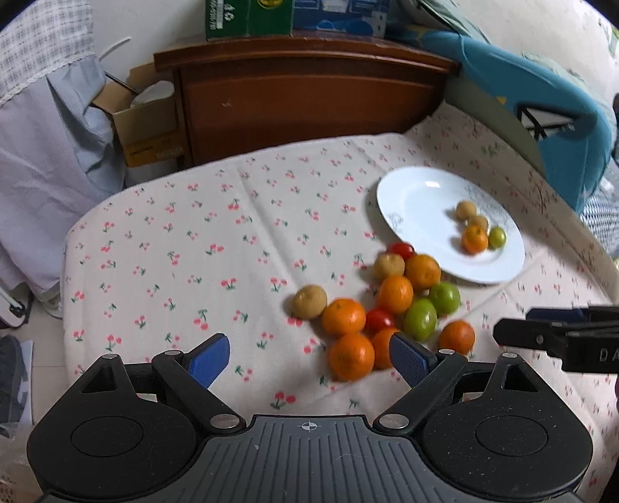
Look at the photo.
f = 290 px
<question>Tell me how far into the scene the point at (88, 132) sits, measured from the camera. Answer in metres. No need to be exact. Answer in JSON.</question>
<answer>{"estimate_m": 0.36}</answer>
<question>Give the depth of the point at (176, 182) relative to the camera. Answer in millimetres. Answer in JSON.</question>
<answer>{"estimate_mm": 327}</answer>
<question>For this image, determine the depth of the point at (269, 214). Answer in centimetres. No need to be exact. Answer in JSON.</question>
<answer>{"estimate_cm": 30}</answer>
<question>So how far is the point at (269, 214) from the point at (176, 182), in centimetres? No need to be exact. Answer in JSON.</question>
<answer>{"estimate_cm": 14}</answer>
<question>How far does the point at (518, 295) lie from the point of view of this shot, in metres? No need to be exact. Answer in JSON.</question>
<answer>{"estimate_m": 0.26}</answer>
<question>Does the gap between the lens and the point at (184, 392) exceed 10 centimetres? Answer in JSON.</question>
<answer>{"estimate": false}</answer>
